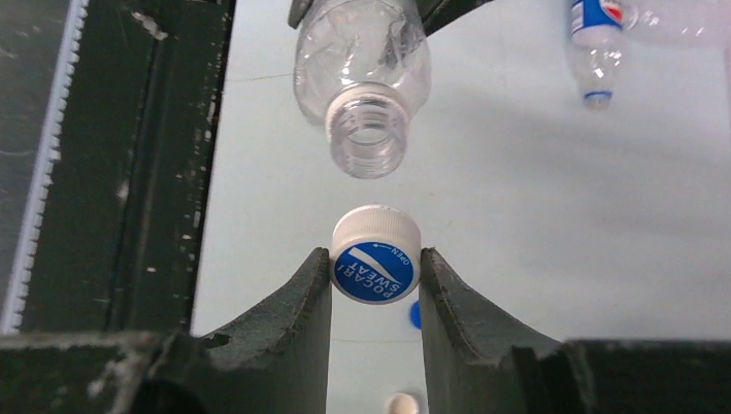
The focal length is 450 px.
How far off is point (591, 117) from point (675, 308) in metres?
0.266

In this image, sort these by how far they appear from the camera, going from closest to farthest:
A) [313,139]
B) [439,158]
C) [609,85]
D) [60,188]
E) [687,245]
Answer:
[60,188] → [313,139] → [439,158] → [609,85] → [687,245]

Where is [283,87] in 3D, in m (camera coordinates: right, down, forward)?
(-0.082, -0.119, 0.442)

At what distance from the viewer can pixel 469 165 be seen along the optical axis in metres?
0.490

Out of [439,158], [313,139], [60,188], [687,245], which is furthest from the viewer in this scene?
[687,245]

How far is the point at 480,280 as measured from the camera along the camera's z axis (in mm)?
472

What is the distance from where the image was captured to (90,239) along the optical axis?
0.369m

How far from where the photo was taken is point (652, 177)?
1.871 ft

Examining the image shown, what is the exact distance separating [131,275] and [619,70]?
0.621 meters

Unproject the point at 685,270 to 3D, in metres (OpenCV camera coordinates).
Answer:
(0.419, 0.083, 0.565)

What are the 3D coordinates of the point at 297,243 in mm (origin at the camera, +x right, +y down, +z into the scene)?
(-64, 35, 422)

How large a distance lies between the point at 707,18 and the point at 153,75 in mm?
755

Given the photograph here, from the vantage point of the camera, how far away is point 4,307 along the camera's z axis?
34.7 centimetres

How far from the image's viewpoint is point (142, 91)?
398 millimetres

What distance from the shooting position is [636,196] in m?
0.557

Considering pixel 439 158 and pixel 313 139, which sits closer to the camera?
pixel 313 139

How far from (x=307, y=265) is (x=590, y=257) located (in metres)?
0.486

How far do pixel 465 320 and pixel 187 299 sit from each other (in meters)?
0.351

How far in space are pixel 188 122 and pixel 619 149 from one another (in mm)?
512

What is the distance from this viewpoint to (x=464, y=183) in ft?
1.590

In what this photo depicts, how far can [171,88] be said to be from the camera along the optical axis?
408 millimetres

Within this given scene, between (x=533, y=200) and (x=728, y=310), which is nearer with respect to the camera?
(x=533, y=200)
